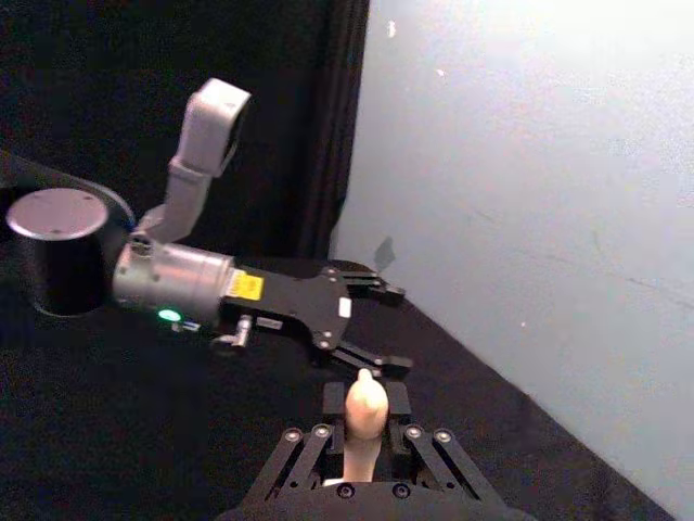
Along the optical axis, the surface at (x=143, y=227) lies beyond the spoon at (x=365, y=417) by 14.2 cm.
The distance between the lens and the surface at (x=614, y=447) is 42.4 cm.
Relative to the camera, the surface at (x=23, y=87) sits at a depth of 72.5 cm.
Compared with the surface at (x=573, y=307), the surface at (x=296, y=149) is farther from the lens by 47.3 cm.
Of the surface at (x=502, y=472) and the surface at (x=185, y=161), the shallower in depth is the surface at (x=185, y=161).
